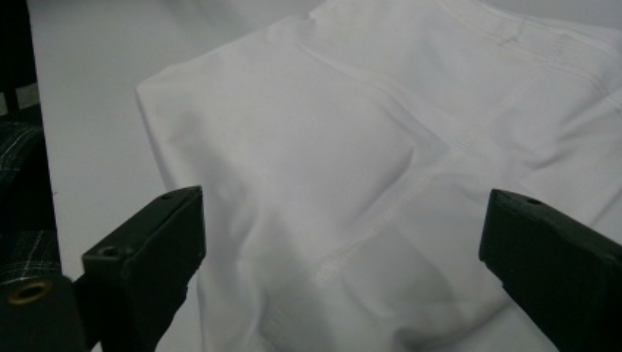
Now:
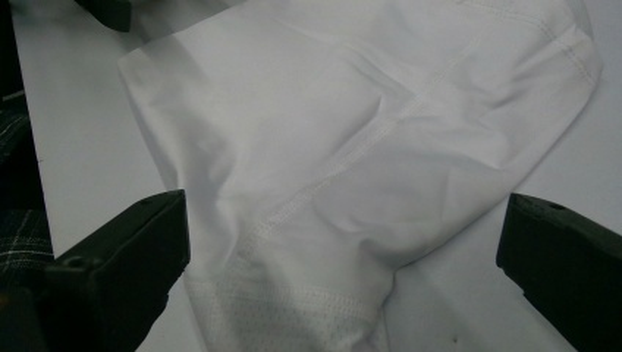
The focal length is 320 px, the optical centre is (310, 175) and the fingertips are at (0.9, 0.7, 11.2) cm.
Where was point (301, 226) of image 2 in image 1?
[330, 305]
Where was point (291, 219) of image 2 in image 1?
[318, 295]
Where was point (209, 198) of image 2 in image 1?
[229, 258]
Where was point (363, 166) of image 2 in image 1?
[394, 230]
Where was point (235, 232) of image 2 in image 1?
[258, 305]
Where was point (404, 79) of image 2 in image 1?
[438, 129]
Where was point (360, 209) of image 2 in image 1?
[392, 286]
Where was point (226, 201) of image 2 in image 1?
[248, 263]
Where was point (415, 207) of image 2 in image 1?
[452, 285]
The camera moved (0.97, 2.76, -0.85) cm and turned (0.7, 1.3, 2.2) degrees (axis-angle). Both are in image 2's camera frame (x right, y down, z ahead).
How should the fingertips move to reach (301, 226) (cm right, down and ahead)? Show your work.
Match in image 1: (330, 305)
Lens distortion: small
Corrected for the turn = (330, 305) rotated by (-0.7, -1.3, -2.2) degrees = (328, 309)
Shift in y = 309 - 226 = 83 px
Pixels from centre = 309 - 175 = 134 px
Depth = (focal length × move down - pixels from centre × move ahead) / shift = (320 × 2.76 - 134 × (-0.85)) / 83 = (883.2 - (-113.9)) / 83 = 997.1 / 83 = 12.0 cm
Right of the camera = (x - centre x) × depth / focal length = (301 - 310) × 12.0 / 320 = -0.3 cm
Down from the camera = (y - centre y) × depth / focal length = (226 - 175) × 12.0 / 320 = 1.9 cm
From the fingertips = (right, down, depth) - fingertips = (-0.3, 1.9, 12.0) - (0.9, 0.7, 11.2) = (-1.2, 1.2, 0.8) cm
Between the fingers? maybe
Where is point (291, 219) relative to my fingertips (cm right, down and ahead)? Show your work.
Match in image 1: (318, 295)
Lens distortion: small
Corrected for the turn = (318, 295) rotated by (-0.7, -1.3, -2.2) degrees = (315, 299)
Shift in y = 299 - 219 = 80 px
Pixels from centre = 299 - 175 = 124 px
Depth = (focal length × move down - pixels from centre × move ahead) / shift = (320 × 2.76 - 124 × (-0.85)) / 80 = (883.2 - (-105.4)) / 80 = 988.6 / 80 = 12.4 cm
Right of the camera = (x - centre x) × depth / focal length = (291 - 310) × 12.4 / 320 = -0.7 cm
Down from the camera = (y - centre y) × depth / focal length = (219 - 175) × 12.4 / 320 = 1.7 cm
From the fingertips = (right, down, depth) - fingertips = (-0.7, 1.7, 12.4) - (0.9, 0.7, 11.2) = (-1.6, 1.0, 1.2) cm
Between the fingers? maybe
